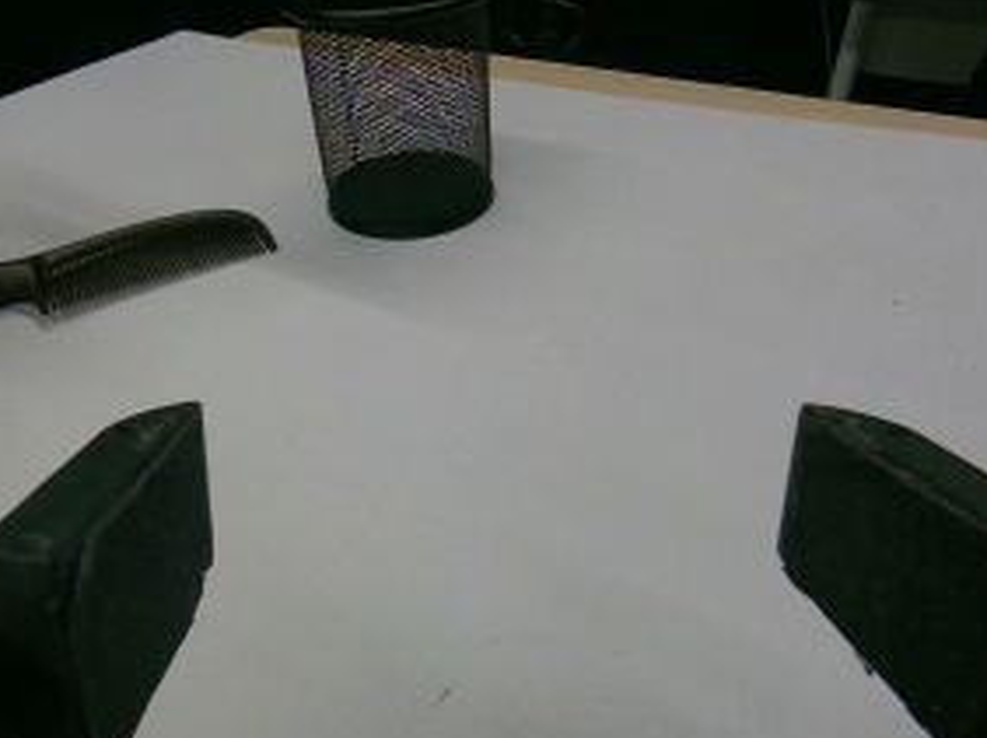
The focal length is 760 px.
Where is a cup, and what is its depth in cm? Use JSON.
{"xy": [390, 29], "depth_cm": 29.0}
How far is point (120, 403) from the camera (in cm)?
27.7
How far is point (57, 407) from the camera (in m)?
0.278
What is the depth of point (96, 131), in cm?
48.4
